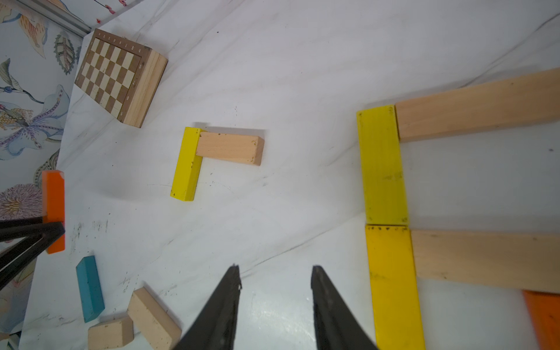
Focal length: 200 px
In terms of distance to the camera, between the yellow block near (378, 131) and the beige block near (160, 331) the larger belongs to the beige block.
The z-distance from the camera to the beige plank near (421, 114) is 15.0cm.
From one end to the other, the yellow block near (378, 131) is roughly 8.8cm.
